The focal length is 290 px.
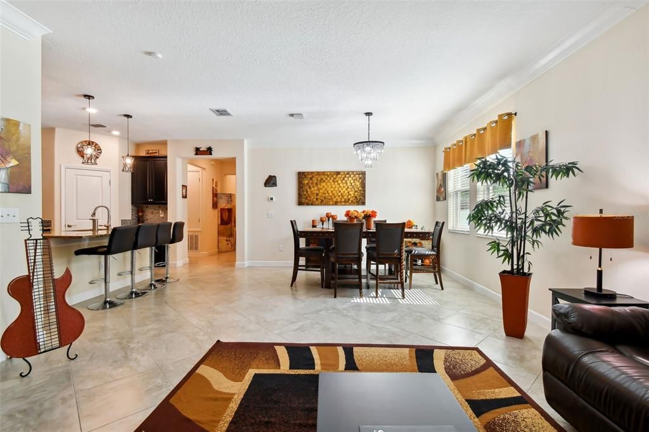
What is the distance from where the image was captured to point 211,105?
4.18 metres

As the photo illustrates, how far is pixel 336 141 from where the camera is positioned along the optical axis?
6102 mm

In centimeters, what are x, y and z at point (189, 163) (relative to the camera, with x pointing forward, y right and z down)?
(713, -332, -130)

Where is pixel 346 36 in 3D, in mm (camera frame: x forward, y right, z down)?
(2504, 189, -1550)

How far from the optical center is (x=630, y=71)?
2049 millimetres

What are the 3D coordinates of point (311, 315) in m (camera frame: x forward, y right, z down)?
(3.22, -0.14, 1.11)

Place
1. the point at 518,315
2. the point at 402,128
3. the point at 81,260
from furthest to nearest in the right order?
the point at 402,128 > the point at 81,260 > the point at 518,315

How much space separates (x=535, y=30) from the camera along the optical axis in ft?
7.80

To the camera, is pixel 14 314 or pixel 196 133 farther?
pixel 196 133

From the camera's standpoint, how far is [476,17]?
7.31 ft

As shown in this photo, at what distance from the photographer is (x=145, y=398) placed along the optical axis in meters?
1.79

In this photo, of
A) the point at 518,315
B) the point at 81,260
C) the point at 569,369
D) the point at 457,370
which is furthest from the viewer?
the point at 81,260

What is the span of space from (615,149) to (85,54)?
465cm

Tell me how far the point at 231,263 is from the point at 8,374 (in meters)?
4.55

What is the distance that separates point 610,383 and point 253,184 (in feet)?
19.5

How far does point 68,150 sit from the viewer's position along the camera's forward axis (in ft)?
18.0

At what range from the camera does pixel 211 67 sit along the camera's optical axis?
3.06 m

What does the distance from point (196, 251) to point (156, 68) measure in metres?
5.65

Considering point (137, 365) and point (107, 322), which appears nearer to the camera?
point (137, 365)

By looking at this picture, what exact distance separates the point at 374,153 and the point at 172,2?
10.2 ft

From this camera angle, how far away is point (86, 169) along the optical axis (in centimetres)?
567

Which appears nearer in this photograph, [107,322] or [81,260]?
[107,322]

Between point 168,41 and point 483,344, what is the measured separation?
12.6ft
